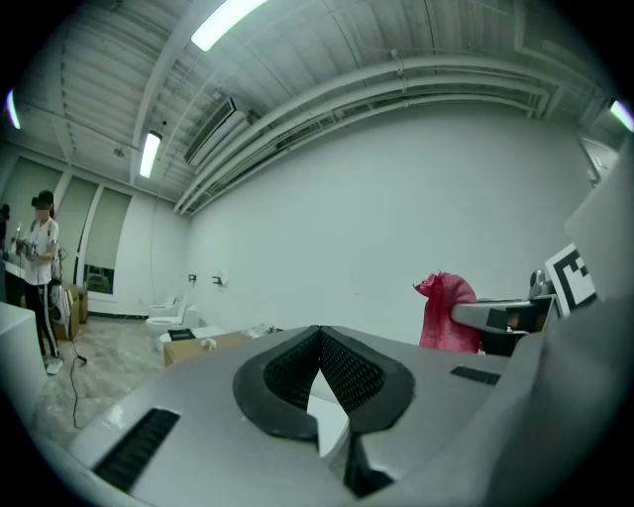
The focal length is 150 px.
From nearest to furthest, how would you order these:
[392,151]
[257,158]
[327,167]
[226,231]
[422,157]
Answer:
[422,157]
[392,151]
[327,167]
[257,158]
[226,231]

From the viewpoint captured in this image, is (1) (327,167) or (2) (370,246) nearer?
(2) (370,246)

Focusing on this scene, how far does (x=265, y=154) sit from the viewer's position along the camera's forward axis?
64.45 inches

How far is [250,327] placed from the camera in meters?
1.36

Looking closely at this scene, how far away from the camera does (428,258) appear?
76.4 centimetres

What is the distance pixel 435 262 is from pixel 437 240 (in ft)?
0.46

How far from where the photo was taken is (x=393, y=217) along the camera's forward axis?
90.9cm

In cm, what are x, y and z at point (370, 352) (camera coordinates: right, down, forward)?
(2.8, 5.3, 6.8)

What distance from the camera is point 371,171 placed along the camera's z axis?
3.427 ft

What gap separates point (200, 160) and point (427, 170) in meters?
2.65

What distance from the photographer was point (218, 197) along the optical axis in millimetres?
2365

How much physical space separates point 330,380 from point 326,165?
1.49 meters

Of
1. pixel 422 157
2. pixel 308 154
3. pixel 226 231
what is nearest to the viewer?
pixel 422 157

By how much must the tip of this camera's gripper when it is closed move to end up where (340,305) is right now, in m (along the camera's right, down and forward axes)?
(0.149, 0.307, 0.865)

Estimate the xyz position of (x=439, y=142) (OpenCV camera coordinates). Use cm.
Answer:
(94.4, -85.6, 80.2)

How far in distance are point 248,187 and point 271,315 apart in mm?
1686

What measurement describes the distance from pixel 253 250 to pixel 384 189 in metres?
1.37

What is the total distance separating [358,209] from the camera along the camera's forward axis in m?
1.04

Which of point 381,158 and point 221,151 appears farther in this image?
point 221,151

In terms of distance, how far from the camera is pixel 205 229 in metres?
2.37

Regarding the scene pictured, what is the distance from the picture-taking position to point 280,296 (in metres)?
1.24

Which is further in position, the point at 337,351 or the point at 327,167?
the point at 327,167

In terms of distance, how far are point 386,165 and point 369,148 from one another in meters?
0.27

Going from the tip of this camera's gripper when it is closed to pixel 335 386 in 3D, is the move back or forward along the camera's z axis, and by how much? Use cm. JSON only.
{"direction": "back", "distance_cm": 2.9}

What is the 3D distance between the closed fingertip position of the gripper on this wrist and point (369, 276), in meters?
0.88

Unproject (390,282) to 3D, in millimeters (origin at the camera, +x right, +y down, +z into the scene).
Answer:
(448, 184, 847)

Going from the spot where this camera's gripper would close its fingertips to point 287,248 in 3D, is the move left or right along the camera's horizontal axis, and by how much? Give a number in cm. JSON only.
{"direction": "left", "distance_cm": 26.7}
